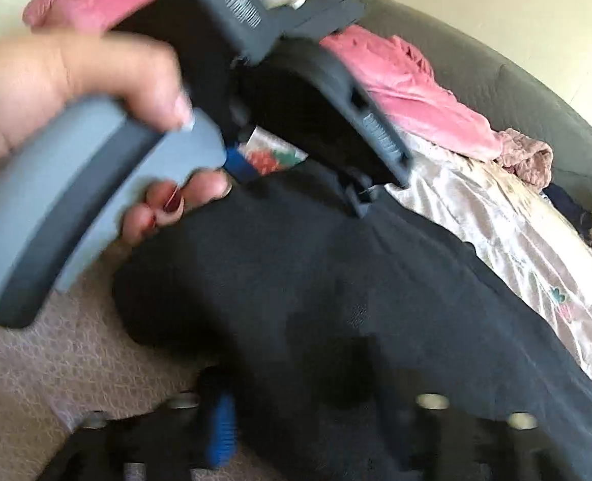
How far back from the lens is the garment at pixel x=412, y=316, in centimetres?
13.7 cm
How far back from the lens is the spot at pixel x=123, y=350, in centimetres?
10.0 cm
How far back from the lens is the spot at pixel x=130, y=65, in centimetres?
7.4 cm
How far back from the lens is the spot at pixel x=148, y=94, in centimetres?
8.3 cm
How far back from the lens is the spot at pixel x=411, y=83, in centimetres?
73.8 cm
How far back from the lens is the spot at pixel x=509, y=155, in centimetres?
114.3 cm
